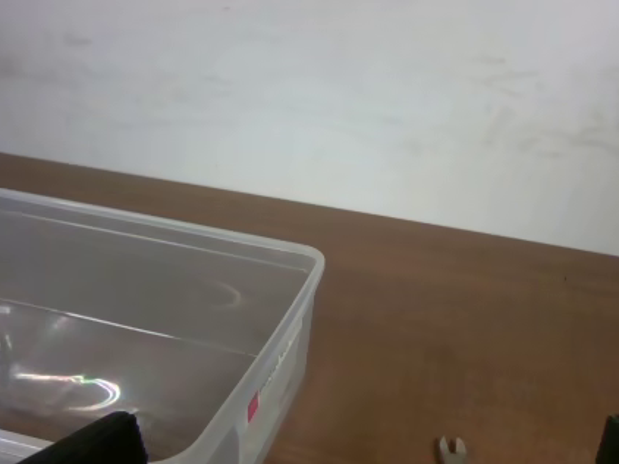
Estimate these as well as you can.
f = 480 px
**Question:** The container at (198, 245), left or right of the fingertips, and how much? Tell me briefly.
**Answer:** Approximately 12.0 cm left.

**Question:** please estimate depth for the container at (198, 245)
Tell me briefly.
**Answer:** Roughly 33.0 cm from the viewpoint.

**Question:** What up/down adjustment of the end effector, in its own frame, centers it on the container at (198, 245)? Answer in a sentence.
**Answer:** Move the gripper 5.5 cm down.

